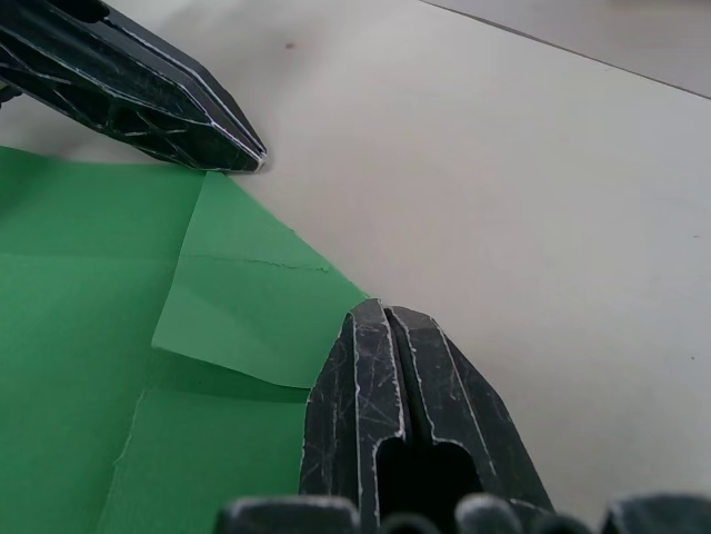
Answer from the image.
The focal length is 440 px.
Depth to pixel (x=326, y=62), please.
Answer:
16.0 centimeters from the camera.
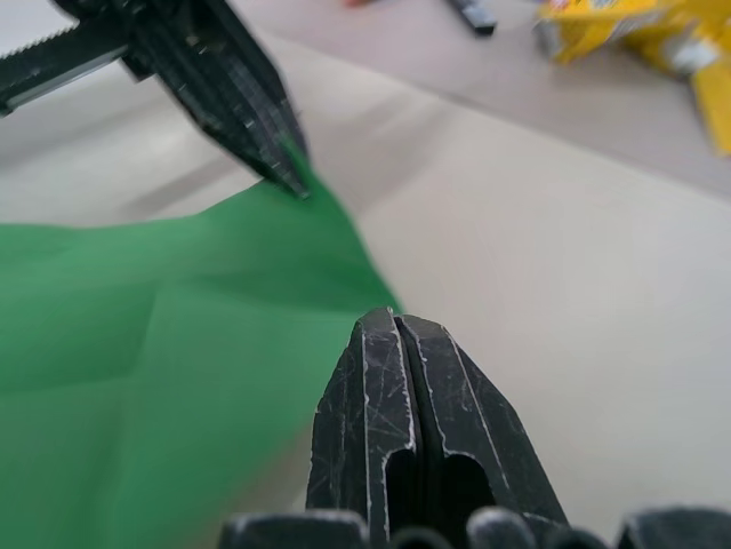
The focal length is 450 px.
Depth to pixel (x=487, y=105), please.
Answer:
23.5 centimeters from the camera.
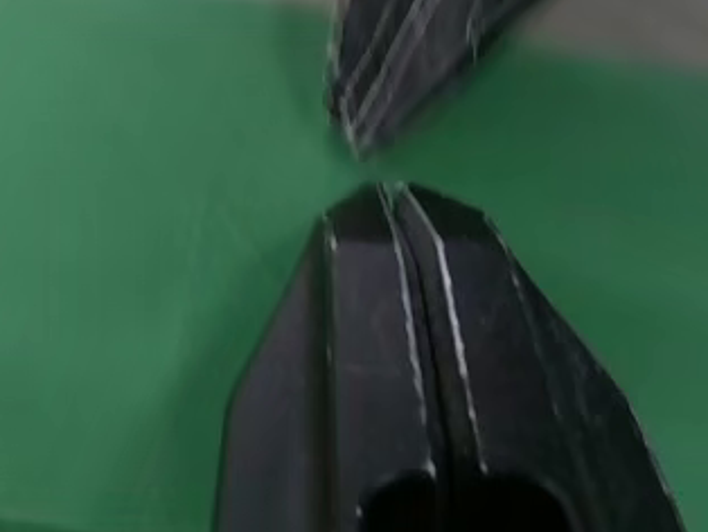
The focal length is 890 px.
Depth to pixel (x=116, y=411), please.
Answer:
8.7 centimeters from the camera.
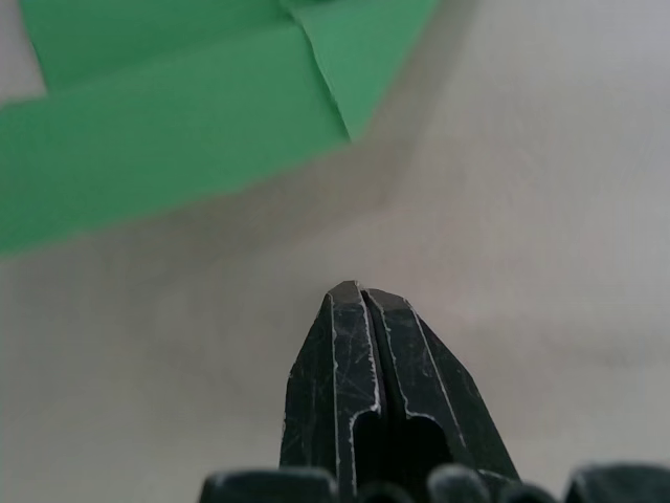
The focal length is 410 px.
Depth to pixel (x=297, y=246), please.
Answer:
11.3 centimeters from the camera.
